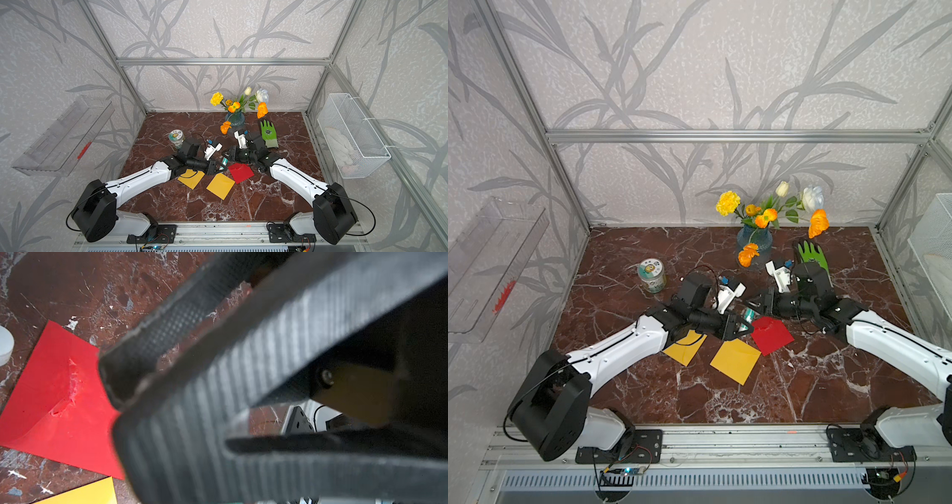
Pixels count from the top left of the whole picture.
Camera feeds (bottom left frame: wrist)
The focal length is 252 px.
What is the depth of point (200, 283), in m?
0.072
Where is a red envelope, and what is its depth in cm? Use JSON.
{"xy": [61, 411], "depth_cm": 21.6}
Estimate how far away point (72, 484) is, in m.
0.212
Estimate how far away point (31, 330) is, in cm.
22.1
